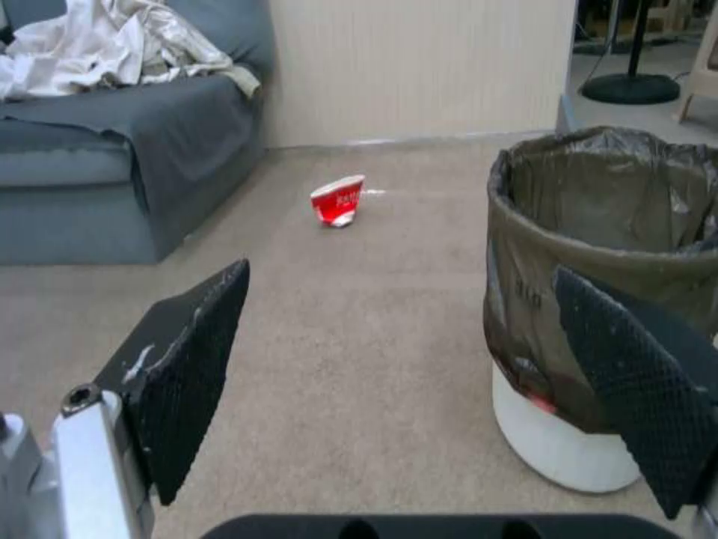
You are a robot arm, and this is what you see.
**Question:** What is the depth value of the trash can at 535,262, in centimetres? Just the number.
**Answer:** 36.6

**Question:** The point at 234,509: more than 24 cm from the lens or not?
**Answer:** Yes

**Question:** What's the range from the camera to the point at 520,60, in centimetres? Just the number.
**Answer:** 136.1

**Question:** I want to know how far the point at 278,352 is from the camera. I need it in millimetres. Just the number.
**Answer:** 634

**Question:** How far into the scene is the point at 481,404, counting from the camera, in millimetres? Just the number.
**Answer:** 523

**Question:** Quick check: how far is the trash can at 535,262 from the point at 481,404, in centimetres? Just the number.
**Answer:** 21.6

